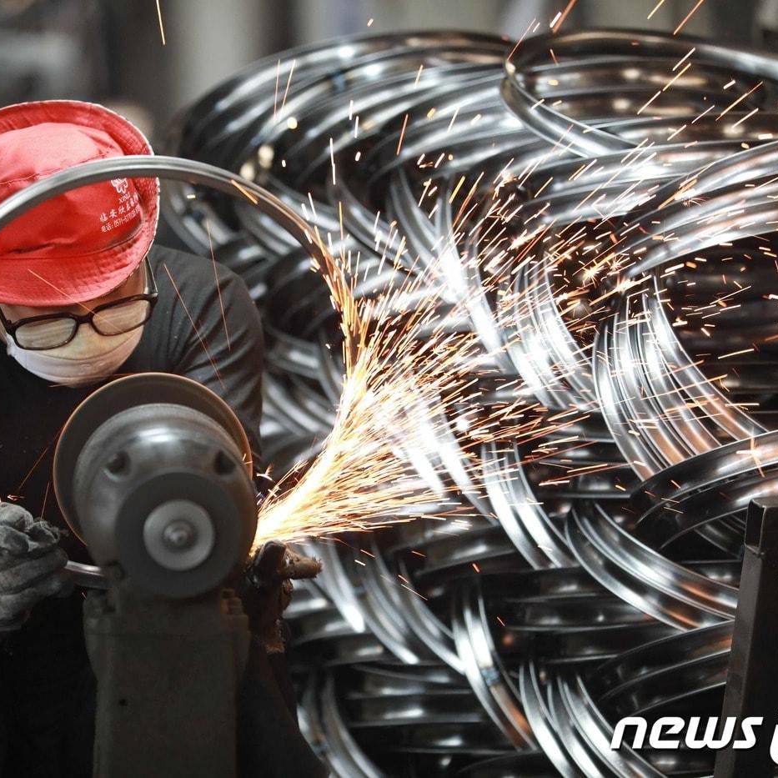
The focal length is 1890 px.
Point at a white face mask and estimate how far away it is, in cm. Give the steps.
Pixel: (77, 356)
Edges: (16, 361), (135, 348)
Size in pixels = √((135 - 16)² + (361 - 348)²) = 120 px
Real size ≈ 12.4 cm
Depth = focal length · real size / size in pixels = 1890 · 12.4 / 120 = 195.3 cm
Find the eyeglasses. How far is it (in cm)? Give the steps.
Pixel: (72, 321)
Edges: (10, 337), (156, 302)
Size in pixels = √((156 - 10)² + (337 - 302)²) = 150 px
Real size ≈ 15.2 cm
Depth = focal length · real size / size in pixels = 1890 · 15.2 / 150 = 191.5 cm
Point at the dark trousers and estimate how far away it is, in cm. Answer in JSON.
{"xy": [1, 708], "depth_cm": 207.1}
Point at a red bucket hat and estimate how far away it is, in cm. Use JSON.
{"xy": [51, 229], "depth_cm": 185.8}
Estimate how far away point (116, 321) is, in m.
1.928
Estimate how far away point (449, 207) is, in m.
2.310
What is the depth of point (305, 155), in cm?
253.1
